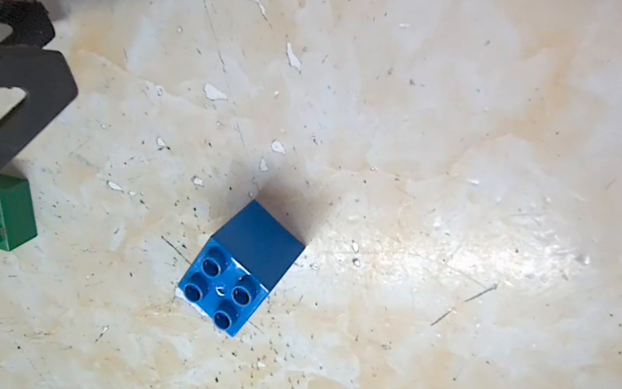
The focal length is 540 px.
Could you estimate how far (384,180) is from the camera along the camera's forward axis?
0.223 meters

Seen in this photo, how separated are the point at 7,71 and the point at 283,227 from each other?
0.120 meters

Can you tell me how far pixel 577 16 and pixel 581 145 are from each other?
1.64 inches

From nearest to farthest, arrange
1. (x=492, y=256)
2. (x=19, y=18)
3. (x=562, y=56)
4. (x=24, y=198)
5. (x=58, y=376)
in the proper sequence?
(x=562, y=56)
(x=492, y=256)
(x=19, y=18)
(x=24, y=198)
(x=58, y=376)

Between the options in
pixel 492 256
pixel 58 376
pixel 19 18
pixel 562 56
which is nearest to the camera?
pixel 562 56

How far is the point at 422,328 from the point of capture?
0.783 feet

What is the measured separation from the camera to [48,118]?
0.187 metres

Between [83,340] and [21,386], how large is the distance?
0.079m

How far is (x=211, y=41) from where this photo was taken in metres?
0.232

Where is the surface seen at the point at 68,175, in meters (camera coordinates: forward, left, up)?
(0.287, 0.124, 0.009)

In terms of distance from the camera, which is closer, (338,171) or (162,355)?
(338,171)

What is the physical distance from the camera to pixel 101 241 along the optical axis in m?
0.294

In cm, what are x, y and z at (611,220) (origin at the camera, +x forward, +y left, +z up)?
(19.4, -11.2, -0.9)

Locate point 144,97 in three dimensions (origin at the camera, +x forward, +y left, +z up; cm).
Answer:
(25.4, 7.6, 4.1)

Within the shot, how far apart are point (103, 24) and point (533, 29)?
182 mm

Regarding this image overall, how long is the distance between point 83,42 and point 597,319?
249 millimetres

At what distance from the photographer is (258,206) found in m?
0.248

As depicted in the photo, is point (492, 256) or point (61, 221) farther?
point (61, 221)

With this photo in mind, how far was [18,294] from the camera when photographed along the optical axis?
1.098 feet

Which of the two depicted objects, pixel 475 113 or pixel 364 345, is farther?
pixel 364 345

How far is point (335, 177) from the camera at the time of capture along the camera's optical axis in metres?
0.231

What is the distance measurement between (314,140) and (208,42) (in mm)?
59

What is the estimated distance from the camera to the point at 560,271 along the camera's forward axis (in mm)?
207
